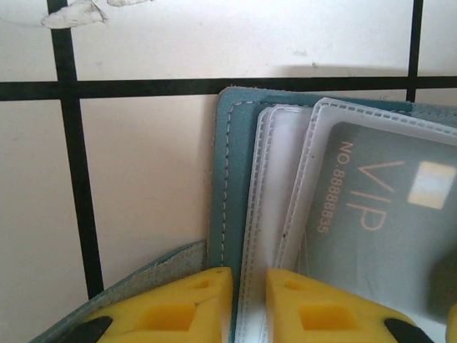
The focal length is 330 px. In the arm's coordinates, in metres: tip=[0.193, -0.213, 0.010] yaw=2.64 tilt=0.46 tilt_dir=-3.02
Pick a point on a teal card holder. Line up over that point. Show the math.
Teal card holder: at (226, 184)
Where the gripper would land: (245, 279)
Gap right in the image ≈ -0.005 m
Gap up in the image ≈ 0.029 m
Image right, in the arm's axes = (cos(yaw), sin(yaw)) = (cos(2.64), sin(2.64)) = (-0.877, 0.481)
Image up, in the arm's axes = (-sin(yaw), cos(yaw)) = (-0.481, -0.877)
Move = gap right * image right + gap up * image up = -0.005 * (-0.877, 0.481) + 0.029 * (-0.481, -0.877) = (-0.010, -0.028) m
New position = tip + move = (0.193, -0.213) + (-0.010, -0.028) = (0.183, -0.241) m
Length of the move = sqrt((-0.010)^2 + (-0.028)^2) = 0.030 m
Lined up before the move (within 0.02 m)? 0.030 >= 0.02, so no
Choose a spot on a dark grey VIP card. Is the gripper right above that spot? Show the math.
Dark grey VIP card: at (395, 219)
Where the gripper would land: (245, 279)
Gap right in the image ≈ 0.050 m
Gap up in the image ≈ 0.014 m
Image right, in the arm's axes = (cos(yaw), sin(yaw)) = (cos(2.64), sin(2.64)) = (-0.877, 0.481)
Image up, in the arm's axes = (-sin(yaw), cos(yaw)) = (-0.481, -0.877)
Move = gap right * image right + gap up * image up = 0.050 * (-0.877, 0.481) + 0.014 * (-0.481, -0.877) = (-0.051, 0.012) m
New position = tip + move = (0.193, -0.213) + (-0.051, 0.012) = (0.142, -0.201) m
Length of the move = sqrt((-0.051)^2 + 0.012^2) = 0.052 m
Lined up (within 0.02 m)? 0.052 >= 0.02, so no
